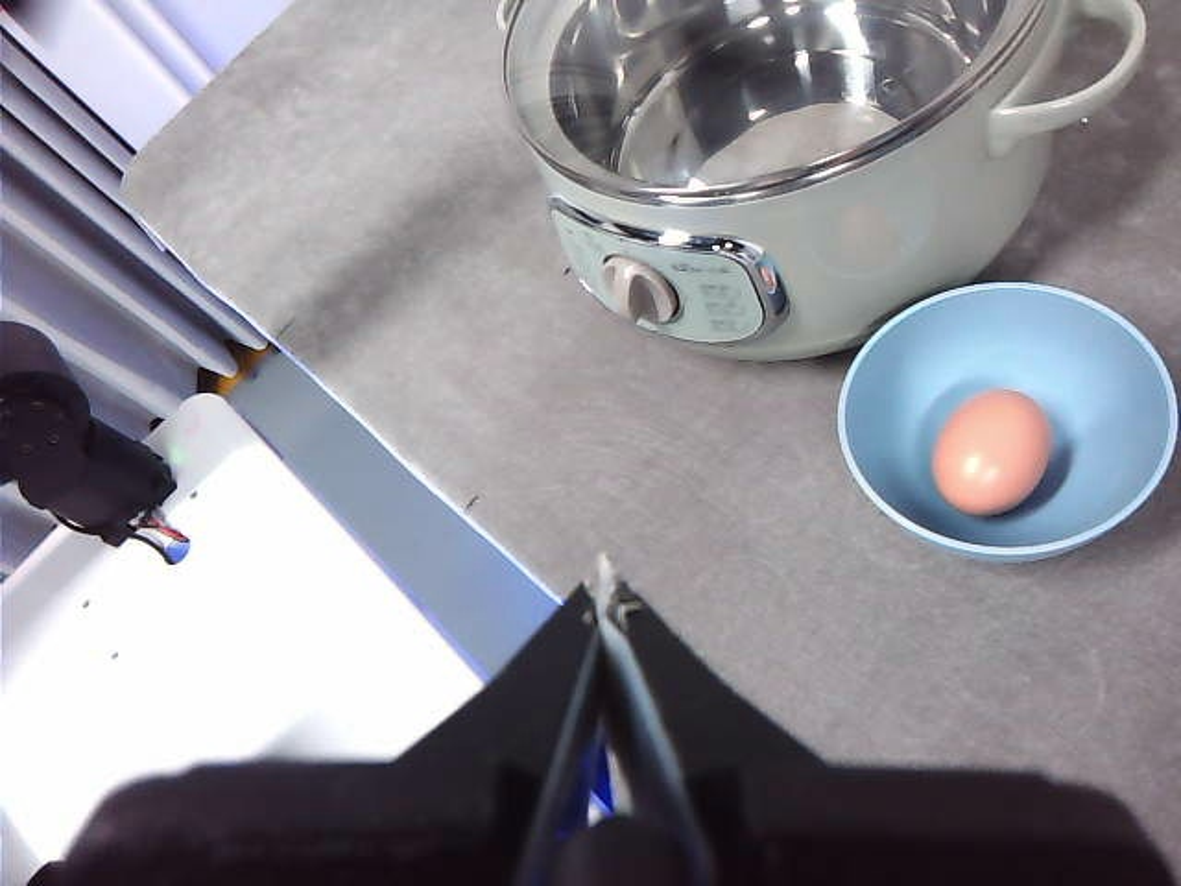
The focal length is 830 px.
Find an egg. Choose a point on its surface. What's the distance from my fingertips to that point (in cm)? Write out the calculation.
Where the fingertips would meet: pixel (604, 600), depth: about 13.4 cm
Egg: pixel (993, 443), depth: about 33.8 cm
Ahead = object depth - fingertip depth = 33.8 - 13.4 = 20.4 cm
Right of the fingertips: about 15.7 cm
Down from the fingertips: about -2.4 cm
Distance = sqrt(ahead^2 + right^2 + down^2) = sqrt(20.4^2 + 15.7^2 + (-2.4)^2) = 25.9 cm
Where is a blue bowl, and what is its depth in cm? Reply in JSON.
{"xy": [1047, 342], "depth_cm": 35.6}
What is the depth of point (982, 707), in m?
0.332
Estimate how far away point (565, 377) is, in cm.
47.7
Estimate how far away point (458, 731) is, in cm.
8.4
